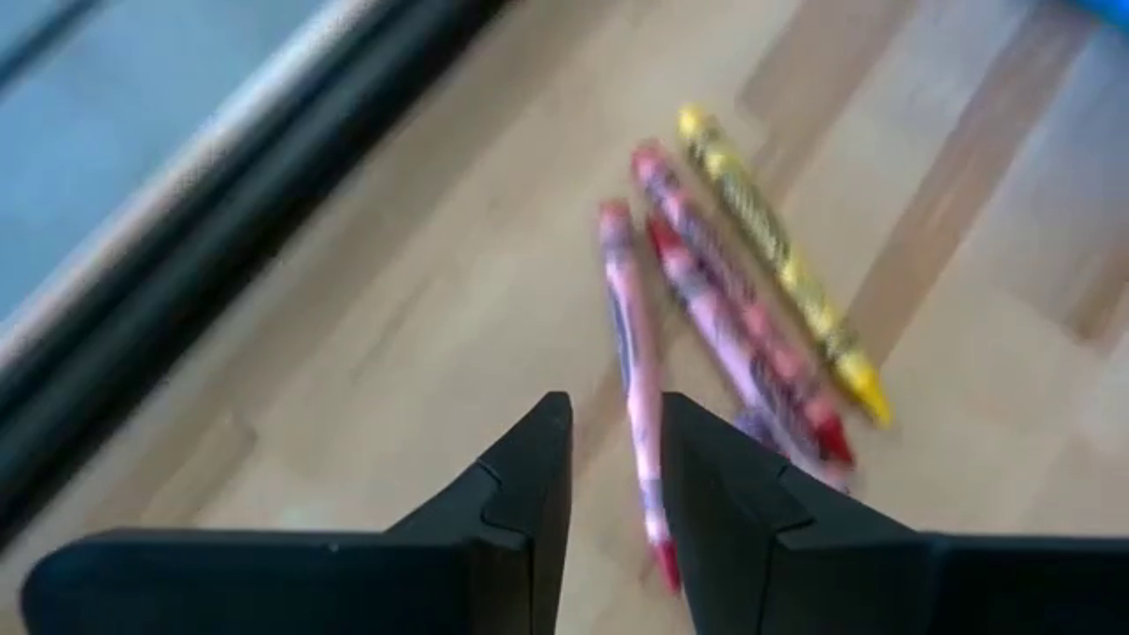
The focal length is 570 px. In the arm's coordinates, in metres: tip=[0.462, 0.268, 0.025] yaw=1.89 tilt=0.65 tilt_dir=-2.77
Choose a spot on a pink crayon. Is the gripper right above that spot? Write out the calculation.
Pink crayon: pixel (618, 237)
Spot straight below the gripper: (616, 437)
Gap right in the picture ≈ 0.001 m
Gap up in the picture ≈ 0.049 m
Picture right, in the arm's axes = (cos(yaw), sin(yaw)) = (cos(1.89), sin(1.89)) = (-0.314, 0.949)
Picture up, in the arm's axes = (-sin(yaw), cos(yaw)) = (-0.949, -0.314)
Move = gap right × picture right + gap up × picture up = 0.001 × (-0.314, 0.949) + 0.049 × (-0.949, -0.314) = (-0.047, -0.014) m
Target = tip + move = (0.462, 0.268) + (-0.047, -0.014) = (0.415, 0.254) m
Length of the move = √((-0.047)² + (-0.014)²) = 0.049 m
Lined up (within 0.02 m)? 0.049 ≥ 0.02, so no
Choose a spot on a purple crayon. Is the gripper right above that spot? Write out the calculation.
Purple crayon: pixel (766, 415)
Spot straight below the gripper: (616, 437)
Gap right in the picture ≈ 0.034 m
Gap up in the picture ≈ 0.005 m
Picture right, in the arm's axes = (cos(yaw), sin(yaw)) = (cos(1.89), sin(1.89)) = (-0.314, 0.949)
Picture up, in the arm's axes = (-sin(yaw), cos(yaw)) = (-0.949, -0.314)
Move = gap right × picture right + gap up × picture up = 0.034 × (-0.314, 0.949) + 0.005 × (-0.949, -0.314) = (-0.015, 0.031) m
Target = tip + move = (0.462, 0.268) + (-0.015, 0.031) = (0.447, 0.299) m
Length of the move = √((-0.015)² + 0.031²) = 0.034 m
Lined up (within 0.02 m)? 0.034 ≥ 0.02, so no
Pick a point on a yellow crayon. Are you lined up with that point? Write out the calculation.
Yellow crayon: pixel (715, 157)
Spot straight below the gripper: (616, 437)
Gap right in the picture ≈ 0.027 m
Gap up in the picture ≈ 0.071 m
Picture right, in the arm's axes = (cos(yaw), sin(yaw)) = (cos(1.89), sin(1.89)) = (-0.314, 0.949)
Picture up, in the arm's axes = (-sin(yaw), cos(yaw)) = (-0.949, -0.314)
Move = gap right × picture right + gap up × picture up = 0.027 × (-0.314, 0.949) + 0.071 × (-0.949, -0.314) = (-0.076, 0.003) m
Target = tip + move = (0.462, 0.268) + (-0.076, 0.003) = (0.386, 0.271) m
Length of the move = √((-0.076)² + 0.003²) = 0.076 m
Lined up (within 0.02 m)? 0.076 ≥ 0.02, so no
